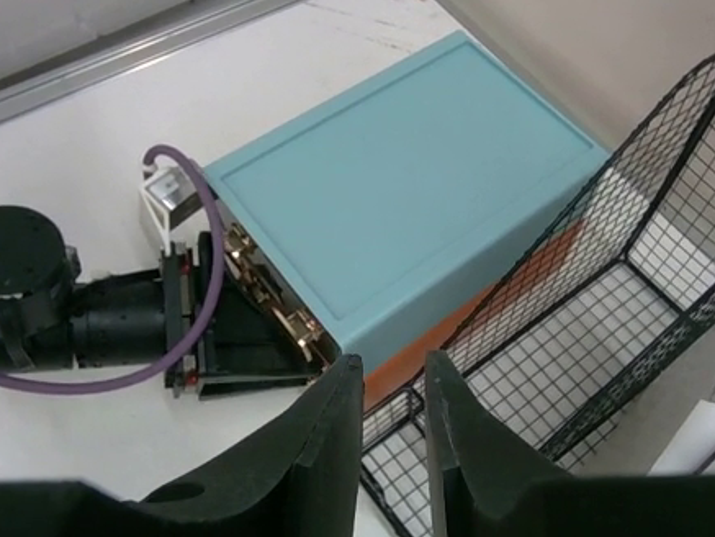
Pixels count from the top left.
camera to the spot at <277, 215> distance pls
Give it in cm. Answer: ~41.7 cm
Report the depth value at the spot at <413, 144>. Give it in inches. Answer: ~17.4 in
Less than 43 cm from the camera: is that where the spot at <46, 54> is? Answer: no
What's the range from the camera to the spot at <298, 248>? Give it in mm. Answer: ~404 mm
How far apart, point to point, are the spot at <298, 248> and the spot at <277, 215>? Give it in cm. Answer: ~2.9 cm
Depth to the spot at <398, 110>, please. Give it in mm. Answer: ~459 mm
